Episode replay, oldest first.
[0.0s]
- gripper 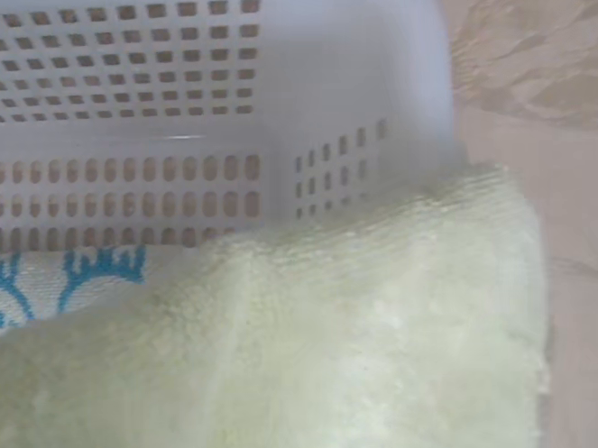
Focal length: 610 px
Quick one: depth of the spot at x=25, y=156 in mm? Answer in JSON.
{"answer_mm": 276}
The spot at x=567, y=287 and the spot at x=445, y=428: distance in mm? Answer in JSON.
{"answer_mm": 170}
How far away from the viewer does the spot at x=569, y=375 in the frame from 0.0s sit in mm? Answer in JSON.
{"answer_mm": 305}
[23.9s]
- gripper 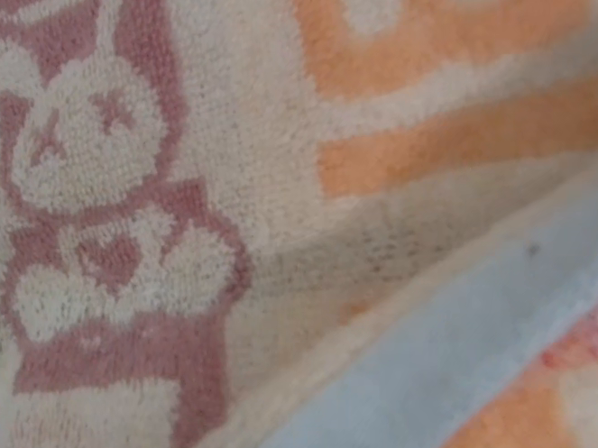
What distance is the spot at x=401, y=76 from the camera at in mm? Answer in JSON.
{"answer_mm": 114}
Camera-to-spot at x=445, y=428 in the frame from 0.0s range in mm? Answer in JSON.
{"answer_mm": 155}
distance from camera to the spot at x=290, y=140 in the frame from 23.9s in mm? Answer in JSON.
{"answer_mm": 116}
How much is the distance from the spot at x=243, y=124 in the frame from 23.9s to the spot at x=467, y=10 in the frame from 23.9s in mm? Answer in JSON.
{"answer_mm": 39}
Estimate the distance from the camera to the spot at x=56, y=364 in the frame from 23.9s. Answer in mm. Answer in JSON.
{"answer_mm": 119}
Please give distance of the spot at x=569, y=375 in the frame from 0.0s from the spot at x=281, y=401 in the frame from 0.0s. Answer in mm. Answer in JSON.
{"answer_mm": 213}
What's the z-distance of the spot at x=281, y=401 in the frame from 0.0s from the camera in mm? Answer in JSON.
{"answer_mm": 123}
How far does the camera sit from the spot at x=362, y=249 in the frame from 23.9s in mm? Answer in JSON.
{"answer_mm": 114}
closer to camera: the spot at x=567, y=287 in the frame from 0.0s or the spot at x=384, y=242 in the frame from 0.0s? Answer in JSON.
{"answer": "spot at x=384, y=242 in the frame from 0.0s"}
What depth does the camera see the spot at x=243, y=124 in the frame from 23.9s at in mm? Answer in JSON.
{"answer_mm": 117}
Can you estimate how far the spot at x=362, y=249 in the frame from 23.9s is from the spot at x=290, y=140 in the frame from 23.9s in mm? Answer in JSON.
{"answer_mm": 22}
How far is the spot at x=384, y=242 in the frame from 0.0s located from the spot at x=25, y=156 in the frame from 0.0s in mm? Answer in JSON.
{"answer_mm": 201}
